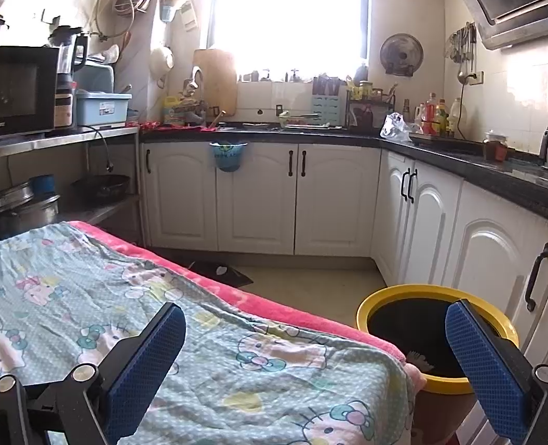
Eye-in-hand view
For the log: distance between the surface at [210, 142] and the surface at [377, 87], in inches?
45.5 inches

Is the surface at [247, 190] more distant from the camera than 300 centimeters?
no

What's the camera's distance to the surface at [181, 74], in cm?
194.6 centimeters

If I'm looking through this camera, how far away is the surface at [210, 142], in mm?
1544 millimeters

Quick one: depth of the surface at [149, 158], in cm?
160.1 centimeters

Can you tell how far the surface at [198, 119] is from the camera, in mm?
1890 millimeters

